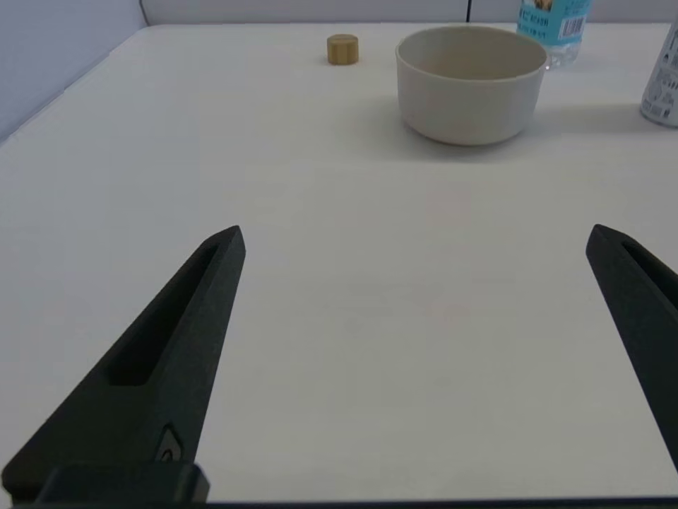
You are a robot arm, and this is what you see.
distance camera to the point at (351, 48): 45.6 cm
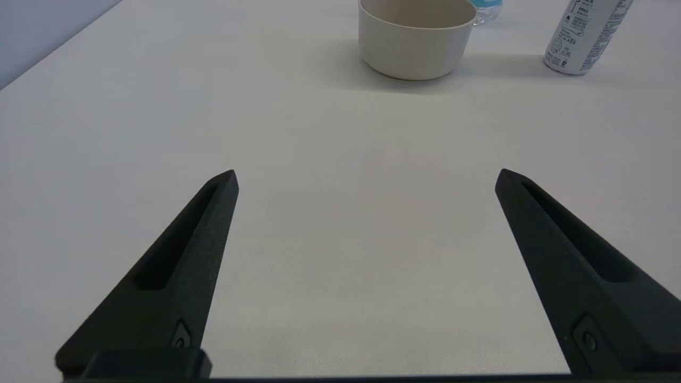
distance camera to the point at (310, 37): 39.8 cm
